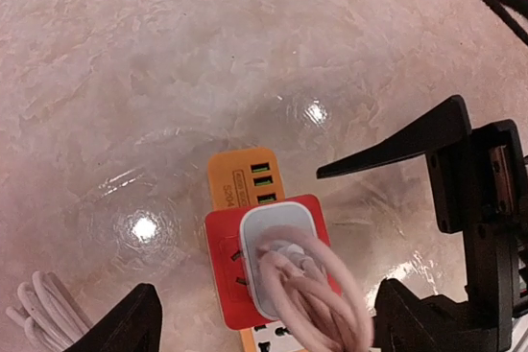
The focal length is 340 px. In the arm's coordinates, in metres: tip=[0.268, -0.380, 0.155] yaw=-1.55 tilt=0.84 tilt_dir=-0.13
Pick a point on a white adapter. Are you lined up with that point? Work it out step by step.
White adapter: pixel (284, 213)
Where the gripper would land if it went straight down: (247, 285)
Error right in the image: about 0.011 m
Error up in the image: about 0.030 m
Image right, in the arm's axes = (cos(yaw), sin(yaw)) = (cos(-1.55), sin(-1.55)) = (0.021, -1.000)
Image up, in the arm's axes = (-sin(yaw), cos(yaw)) = (1.000, 0.021)
Move = error right * image right + error up * image up = 0.011 * (0.021, -1.000) + 0.030 * (1.000, 0.021) = (0.030, -0.010) m
Goal = tip + move = (0.268, -0.380) + (0.030, -0.010) = (0.298, -0.390) m
Length of the move = sqrt(0.030^2 + (-0.010)^2) = 0.032 m
Lined up (within 0.02 m)? 0.032 >= 0.02, so no
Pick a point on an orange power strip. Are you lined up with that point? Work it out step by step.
Orange power strip: pixel (244, 176)
Where the gripper would land if it went straight down: (247, 285)
Error right in the image: about 0.005 m
Error up in the image: about 0.068 m
Image right, in the arm's axes = (cos(yaw), sin(yaw)) = (cos(-1.55), sin(-1.55)) = (0.021, -1.000)
Image up, in the arm's axes = (-sin(yaw), cos(yaw)) = (1.000, 0.021)
Move = error right * image right + error up * image up = 0.005 * (0.021, -1.000) + 0.068 * (1.000, 0.021) = (0.068, -0.004) m
Goal = tip + move = (0.268, -0.380) + (0.068, -0.004) = (0.336, -0.384) m
Length of the move = sqrt(0.068^2 + (-0.004)^2) = 0.068 m
Lined up (within 0.02 m)? 0.068 >= 0.02, so no
